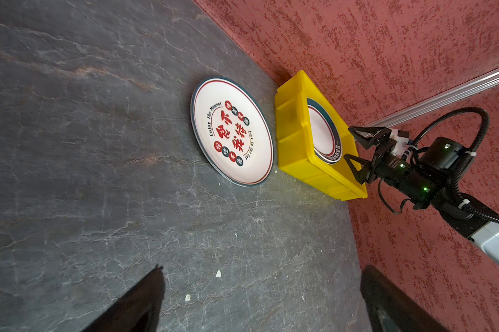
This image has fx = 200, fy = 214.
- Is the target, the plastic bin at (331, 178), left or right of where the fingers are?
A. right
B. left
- A
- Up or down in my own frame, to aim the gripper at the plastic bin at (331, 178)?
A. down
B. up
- A
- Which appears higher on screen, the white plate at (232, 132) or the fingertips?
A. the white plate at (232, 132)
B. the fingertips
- A
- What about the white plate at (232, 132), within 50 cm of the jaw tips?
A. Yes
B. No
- A
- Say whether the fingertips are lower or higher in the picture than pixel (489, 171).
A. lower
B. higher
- A
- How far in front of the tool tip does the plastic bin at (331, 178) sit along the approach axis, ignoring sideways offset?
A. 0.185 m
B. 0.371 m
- B
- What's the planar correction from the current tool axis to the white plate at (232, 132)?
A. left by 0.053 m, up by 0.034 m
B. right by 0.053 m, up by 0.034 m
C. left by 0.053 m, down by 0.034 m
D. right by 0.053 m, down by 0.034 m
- C
